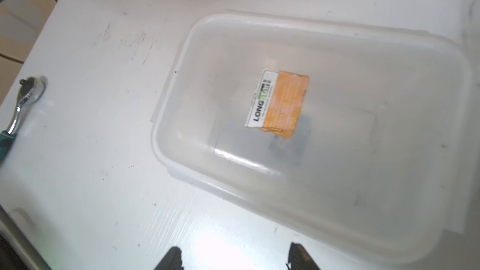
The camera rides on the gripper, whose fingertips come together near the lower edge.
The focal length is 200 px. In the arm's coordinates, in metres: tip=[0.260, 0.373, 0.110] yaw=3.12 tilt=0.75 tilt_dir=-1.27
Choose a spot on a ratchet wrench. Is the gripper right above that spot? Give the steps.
Ratchet wrench: pixel (13, 122)
Where the gripper would land: (263, 229)
Offset right in the picture ≈ -0.399 m
Offset up in the picture ≈ 0.134 m
Picture right, in the arm's axes = (cos(yaw), sin(yaw)) = (cos(3.12), sin(3.12)) = (-1.000, 0.022)
Picture up, in the arm's axes = (-sin(yaw), cos(yaw)) = (-0.022, -1.000)
Move = offset right * picture right + offset up * picture up = -0.399 * (-1.000, 0.022) + 0.134 * (-0.022, -1.000) = (0.396, -0.143) m
Target = tip + move = (0.260, 0.373) + (0.396, -0.143) = (0.656, 0.230) m
Length of the move = sqrt(0.396^2 + (-0.143)^2) = 0.421 m
Lined up (within 0.02 m)? 0.421 >= 0.02, so no
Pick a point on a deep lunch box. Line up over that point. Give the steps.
Deep lunch box: pixel (315, 134)
Where the gripper would land: (263, 229)
Offset right in the picture ≈ 0.051 m
Offset up in the picture ≈ 0.081 m
Picture right, in the arm's axes = (cos(yaw), sin(yaw)) = (cos(3.12), sin(3.12)) = (-1.000, 0.022)
Picture up, in the arm's axes = (-sin(yaw), cos(yaw)) = (-0.022, -1.000)
Move = offset right * picture right + offset up * picture up = 0.051 * (-1.000, 0.022) + 0.081 * (-0.022, -1.000) = (-0.053, -0.080) m
Target = tip + move = (0.260, 0.373) + (-0.053, -0.080) = (0.207, 0.293) m
Length of the move = sqrt((-0.053)^2 + (-0.080)^2) = 0.096 m
Lined up to begin with (within 0.02 m)? 0.096 >= 0.02, so no
